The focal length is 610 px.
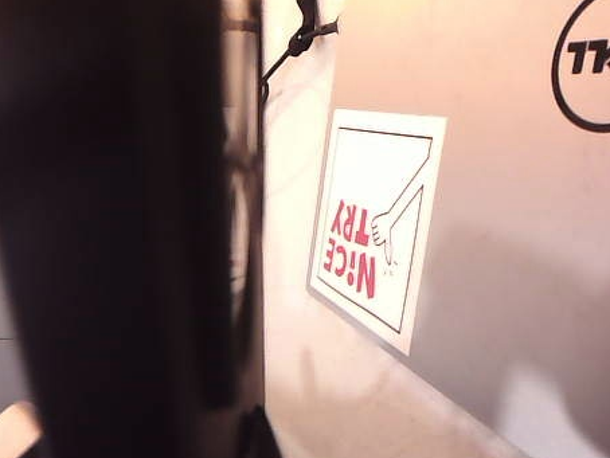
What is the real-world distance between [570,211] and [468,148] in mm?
48

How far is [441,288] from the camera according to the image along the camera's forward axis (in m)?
0.22

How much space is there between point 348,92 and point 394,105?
0.04 metres

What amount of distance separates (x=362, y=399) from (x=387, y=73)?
0.515 ft

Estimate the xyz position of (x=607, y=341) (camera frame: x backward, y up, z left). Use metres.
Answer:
(-0.159, -0.028, -0.076)

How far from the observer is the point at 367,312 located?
10.46 inches

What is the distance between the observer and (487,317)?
0.20 m

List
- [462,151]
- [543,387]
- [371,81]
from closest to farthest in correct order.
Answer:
[543,387] < [462,151] < [371,81]

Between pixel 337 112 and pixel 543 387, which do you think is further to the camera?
pixel 337 112

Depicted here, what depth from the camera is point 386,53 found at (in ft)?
0.85

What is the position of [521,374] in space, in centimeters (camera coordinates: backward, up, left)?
(-18.5, -4.2, -6.3)

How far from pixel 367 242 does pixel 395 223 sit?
23mm

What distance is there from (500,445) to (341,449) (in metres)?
0.12

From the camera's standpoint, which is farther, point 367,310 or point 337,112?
point 337,112

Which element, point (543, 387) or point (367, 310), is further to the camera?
point (367, 310)

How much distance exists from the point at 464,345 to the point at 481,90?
8.5 centimetres

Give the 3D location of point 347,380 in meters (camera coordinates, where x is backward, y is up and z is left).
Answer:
(-0.320, -0.078, -0.022)

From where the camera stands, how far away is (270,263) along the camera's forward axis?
1.401 ft

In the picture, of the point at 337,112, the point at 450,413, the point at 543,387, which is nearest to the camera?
the point at 543,387

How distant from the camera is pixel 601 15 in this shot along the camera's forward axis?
0.535 ft

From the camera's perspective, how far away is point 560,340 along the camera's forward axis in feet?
0.56

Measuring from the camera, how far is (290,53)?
0.39 metres

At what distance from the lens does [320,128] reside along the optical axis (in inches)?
14.39
